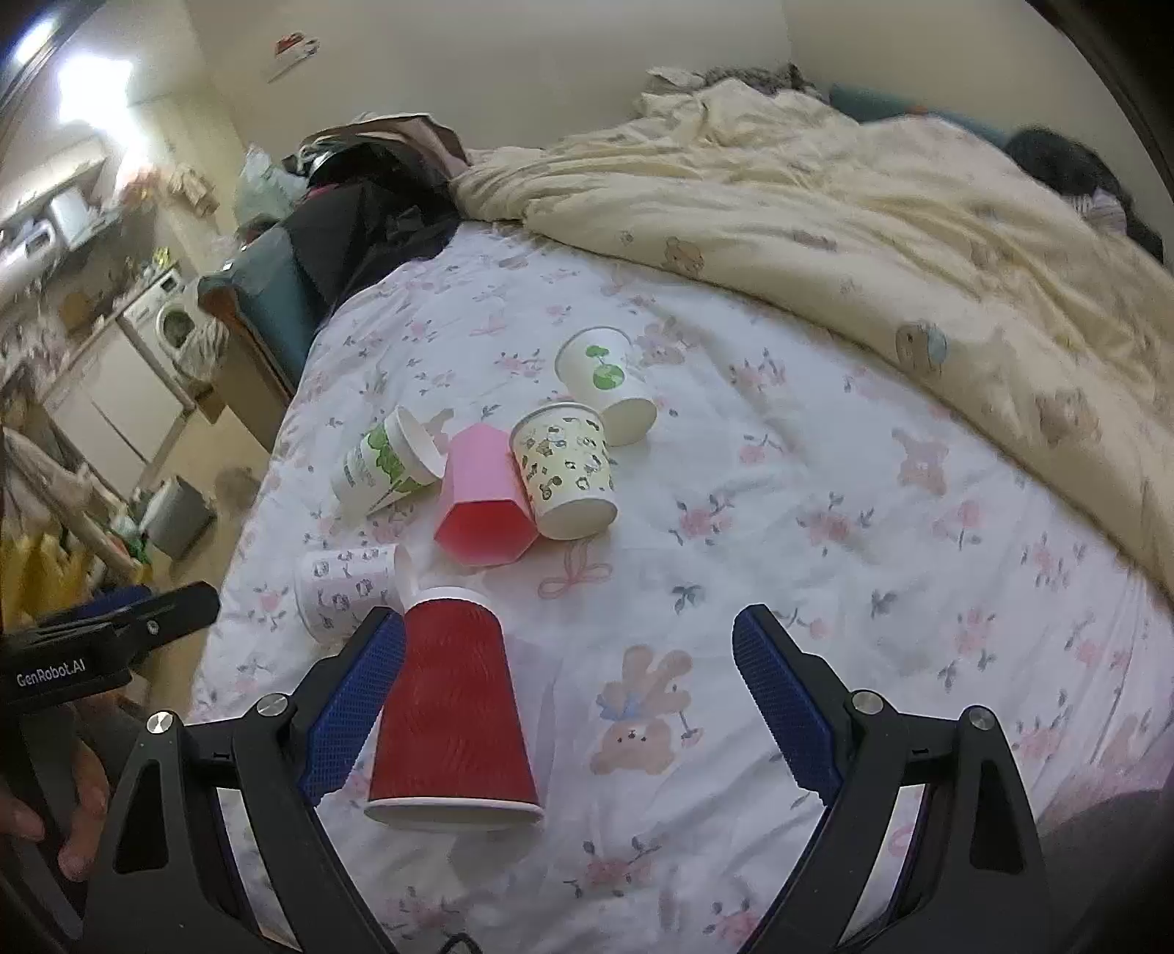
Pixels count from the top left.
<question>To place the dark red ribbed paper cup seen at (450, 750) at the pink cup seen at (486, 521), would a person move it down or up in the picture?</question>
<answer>Up.</answer>
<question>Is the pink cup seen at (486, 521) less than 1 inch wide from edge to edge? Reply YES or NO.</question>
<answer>NO.</answer>
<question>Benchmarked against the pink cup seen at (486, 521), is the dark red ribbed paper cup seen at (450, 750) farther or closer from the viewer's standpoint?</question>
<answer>Closer.</answer>
